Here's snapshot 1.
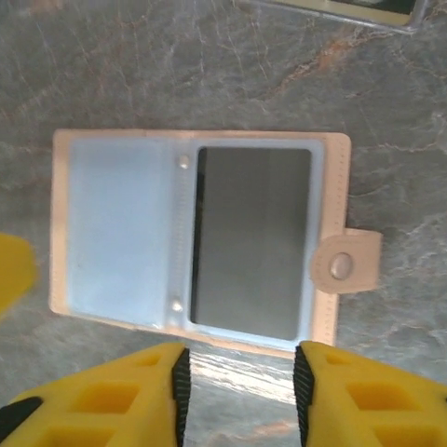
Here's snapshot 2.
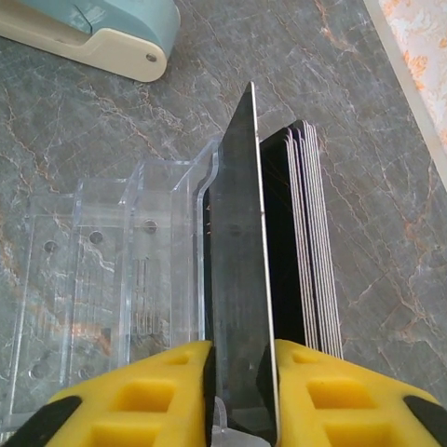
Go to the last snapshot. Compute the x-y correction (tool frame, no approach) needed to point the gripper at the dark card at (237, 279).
left 0.001 m; up 0.013 m
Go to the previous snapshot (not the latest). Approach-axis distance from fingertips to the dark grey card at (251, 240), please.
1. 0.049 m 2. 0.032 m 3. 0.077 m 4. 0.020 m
3.
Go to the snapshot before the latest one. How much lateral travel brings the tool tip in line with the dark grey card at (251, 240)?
right 0.004 m
